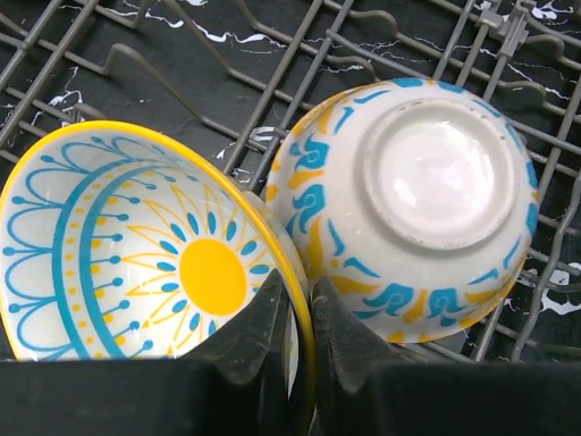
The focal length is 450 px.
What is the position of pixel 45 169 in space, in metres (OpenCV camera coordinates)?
(-0.077, -0.015, 0.143)

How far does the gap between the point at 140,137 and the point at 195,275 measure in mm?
70

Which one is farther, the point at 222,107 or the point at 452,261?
the point at 222,107

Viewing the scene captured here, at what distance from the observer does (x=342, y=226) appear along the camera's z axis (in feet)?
0.504

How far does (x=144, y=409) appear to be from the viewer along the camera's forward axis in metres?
0.032

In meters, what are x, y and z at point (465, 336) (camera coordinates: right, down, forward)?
(0.082, 0.056, 0.203)

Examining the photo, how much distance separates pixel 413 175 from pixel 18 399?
13.6cm

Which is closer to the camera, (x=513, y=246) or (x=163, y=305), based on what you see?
(x=513, y=246)

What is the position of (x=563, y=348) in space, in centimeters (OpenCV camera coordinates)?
(12.9, 6.1, 20.2)

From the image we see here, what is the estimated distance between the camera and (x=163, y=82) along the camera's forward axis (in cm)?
22.3

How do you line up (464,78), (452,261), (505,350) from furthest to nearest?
1. (464,78)
2. (505,350)
3. (452,261)

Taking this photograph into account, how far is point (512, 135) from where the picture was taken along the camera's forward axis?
0.522 feet

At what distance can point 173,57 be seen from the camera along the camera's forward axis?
0.753ft

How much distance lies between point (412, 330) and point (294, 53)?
148mm

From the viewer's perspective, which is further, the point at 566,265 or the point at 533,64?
the point at 533,64

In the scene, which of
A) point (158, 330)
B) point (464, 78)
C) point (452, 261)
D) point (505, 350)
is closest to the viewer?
point (452, 261)

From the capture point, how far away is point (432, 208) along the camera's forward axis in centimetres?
14.8

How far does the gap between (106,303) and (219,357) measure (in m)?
0.109

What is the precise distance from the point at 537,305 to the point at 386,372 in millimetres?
195

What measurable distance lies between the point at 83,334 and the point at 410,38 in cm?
20.8

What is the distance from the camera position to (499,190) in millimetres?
150

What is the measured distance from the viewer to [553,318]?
206mm

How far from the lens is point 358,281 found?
15.5 cm
